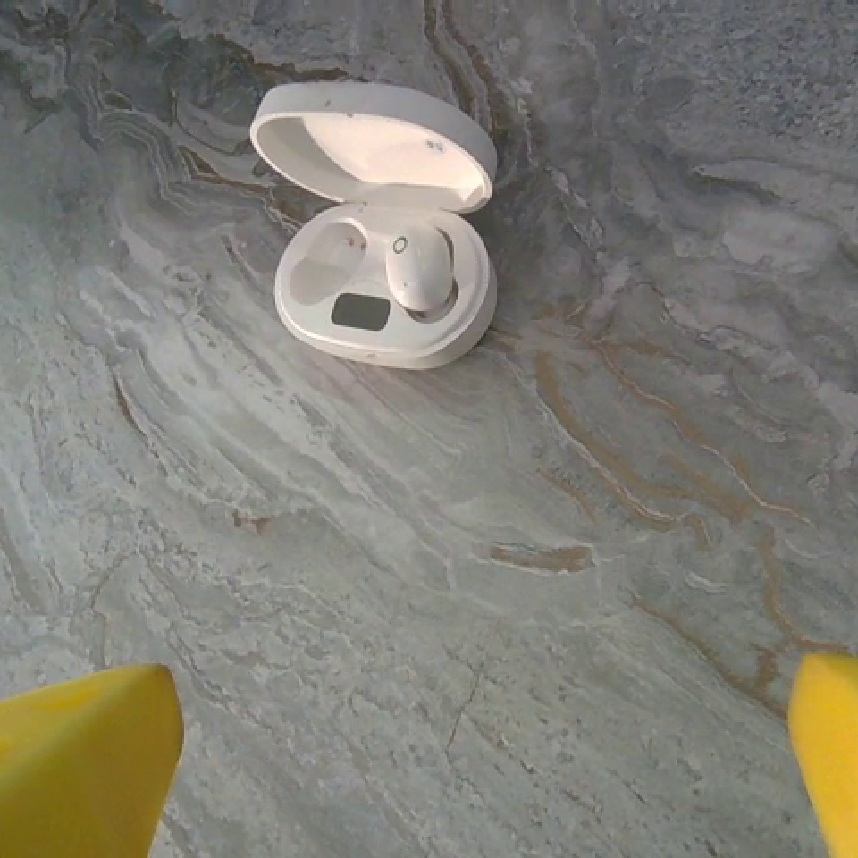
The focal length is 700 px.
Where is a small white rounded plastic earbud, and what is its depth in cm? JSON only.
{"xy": [417, 260], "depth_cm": 16.3}
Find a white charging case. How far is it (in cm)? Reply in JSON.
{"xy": [394, 152], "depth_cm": 16.1}
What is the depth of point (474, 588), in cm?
16.6
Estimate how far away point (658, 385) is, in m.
0.164
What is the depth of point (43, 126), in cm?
25.6
